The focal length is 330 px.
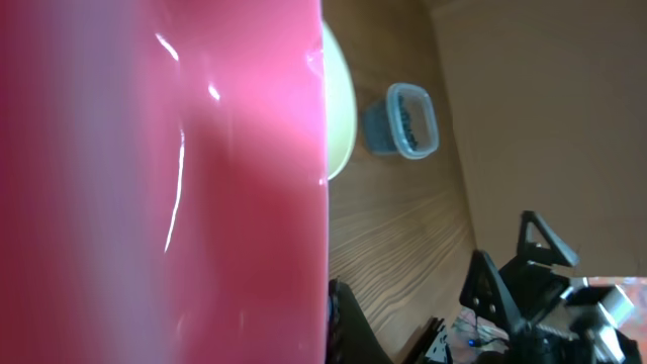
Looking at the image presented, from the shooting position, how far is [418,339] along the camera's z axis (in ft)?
1.911

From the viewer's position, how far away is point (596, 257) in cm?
81.0

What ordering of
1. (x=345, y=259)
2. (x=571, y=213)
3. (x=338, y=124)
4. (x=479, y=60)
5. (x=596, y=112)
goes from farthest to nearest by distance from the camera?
(x=479, y=60), (x=571, y=213), (x=596, y=112), (x=345, y=259), (x=338, y=124)

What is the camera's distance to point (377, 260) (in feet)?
1.682

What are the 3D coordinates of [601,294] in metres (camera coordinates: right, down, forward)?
(0.286, 0.115, 0.336)

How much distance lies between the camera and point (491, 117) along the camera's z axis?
0.904 metres

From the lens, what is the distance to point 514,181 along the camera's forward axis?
2.945 feet

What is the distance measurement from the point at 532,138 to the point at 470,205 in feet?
0.798

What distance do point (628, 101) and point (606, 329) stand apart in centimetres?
67.5

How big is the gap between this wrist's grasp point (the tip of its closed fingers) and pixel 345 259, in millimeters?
359

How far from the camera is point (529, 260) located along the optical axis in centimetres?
41.8

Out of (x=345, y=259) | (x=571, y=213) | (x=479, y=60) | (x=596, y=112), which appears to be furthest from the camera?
(x=479, y=60)

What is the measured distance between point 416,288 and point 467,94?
1.976 ft

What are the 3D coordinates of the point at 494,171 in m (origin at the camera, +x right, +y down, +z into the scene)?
(0.481, -0.034, 0.924)

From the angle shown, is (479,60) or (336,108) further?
(479,60)

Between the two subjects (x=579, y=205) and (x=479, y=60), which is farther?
(x=479, y=60)

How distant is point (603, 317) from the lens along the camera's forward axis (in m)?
0.317

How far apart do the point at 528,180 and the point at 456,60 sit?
38.8 cm

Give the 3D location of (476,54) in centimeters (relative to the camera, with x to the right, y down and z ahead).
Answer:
(41.9, -35.6, 89.9)

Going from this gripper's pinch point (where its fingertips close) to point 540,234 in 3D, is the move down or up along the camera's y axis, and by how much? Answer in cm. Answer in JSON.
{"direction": "down", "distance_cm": 2.9}

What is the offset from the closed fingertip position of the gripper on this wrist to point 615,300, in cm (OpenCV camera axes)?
(29.1, 8.4, 22.9)

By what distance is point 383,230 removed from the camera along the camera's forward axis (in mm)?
540

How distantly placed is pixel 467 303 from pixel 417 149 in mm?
270

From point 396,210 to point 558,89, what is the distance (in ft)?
1.890

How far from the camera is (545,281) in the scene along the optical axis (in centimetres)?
39.4

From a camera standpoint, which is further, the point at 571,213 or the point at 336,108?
the point at 571,213
